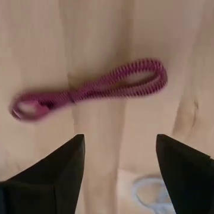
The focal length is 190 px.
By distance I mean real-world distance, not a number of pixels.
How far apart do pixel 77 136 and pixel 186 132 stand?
0.11 meters

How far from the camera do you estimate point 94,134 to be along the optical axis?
190 mm

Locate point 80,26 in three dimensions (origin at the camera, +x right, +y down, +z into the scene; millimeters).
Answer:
(-19, -57, 136)

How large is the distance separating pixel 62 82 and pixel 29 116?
0.191 ft

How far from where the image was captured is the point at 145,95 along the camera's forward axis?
154mm

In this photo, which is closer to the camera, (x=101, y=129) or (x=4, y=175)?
(x=101, y=129)

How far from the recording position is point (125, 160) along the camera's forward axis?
0.20 meters

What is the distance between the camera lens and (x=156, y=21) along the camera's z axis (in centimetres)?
12.4

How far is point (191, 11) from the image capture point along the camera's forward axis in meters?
0.12

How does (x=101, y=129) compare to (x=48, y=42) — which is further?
(x=101, y=129)

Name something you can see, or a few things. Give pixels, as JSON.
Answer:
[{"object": "dark red cable", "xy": [88, 89]}]

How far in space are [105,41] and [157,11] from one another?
39 millimetres

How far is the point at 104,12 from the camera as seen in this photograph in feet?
0.42

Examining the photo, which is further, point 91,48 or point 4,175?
point 4,175

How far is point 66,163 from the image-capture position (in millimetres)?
69

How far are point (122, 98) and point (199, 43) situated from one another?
68 millimetres

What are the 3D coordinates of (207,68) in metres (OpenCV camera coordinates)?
(0.070, -0.027, 0.133)

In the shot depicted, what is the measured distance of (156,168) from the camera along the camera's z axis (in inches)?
7.83
